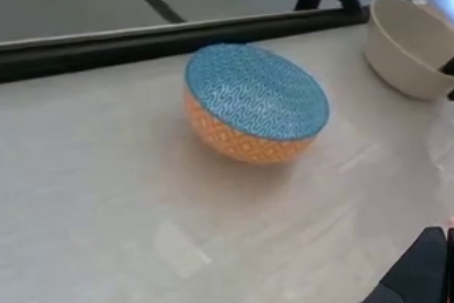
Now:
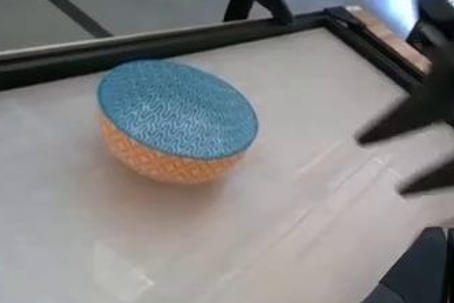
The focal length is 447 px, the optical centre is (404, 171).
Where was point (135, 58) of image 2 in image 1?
[218, 41]
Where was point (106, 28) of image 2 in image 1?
[181, 16]
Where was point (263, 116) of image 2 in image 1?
[334, 103]
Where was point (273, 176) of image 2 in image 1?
[338, 162]
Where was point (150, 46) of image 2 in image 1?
[230, 31]
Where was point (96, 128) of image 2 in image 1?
[180, 106]
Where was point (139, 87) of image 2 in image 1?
[221, 69]
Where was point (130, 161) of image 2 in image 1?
[210, 138]
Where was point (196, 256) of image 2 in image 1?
[265, 233]
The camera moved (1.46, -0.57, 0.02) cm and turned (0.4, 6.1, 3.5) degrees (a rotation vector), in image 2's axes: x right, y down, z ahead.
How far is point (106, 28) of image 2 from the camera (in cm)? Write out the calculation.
Match in image 1: (181, 16)
Lens distortion: small
Without the rotation = (181, 16) rotated by (-0.4, -6.1, -3.5) degrees = (109, 26)
Disparity in x = 109 - 106 = 3 px, too small to triangulate
Depth by eye ≈ 147.0 cm
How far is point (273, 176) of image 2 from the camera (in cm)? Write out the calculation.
Match in image 1: (338, 162)
Lens distortion: small
Without the rotation = (338, 162) rotated by (-0.4, -6.1, -3.5) degrees = (288, 171)
Disparity in x = 288 - 273 = 15 px
Pixels from centre = 288 - 404 = -116 px
Depth = (focal length · move right - pixels from centre · move ahead) / disparity = (447 · 1.46 - (-116) · 0.02) / 15 = (652.62 - (-2.32)) / 15 = 654.94 / 15 = 43.7 cm
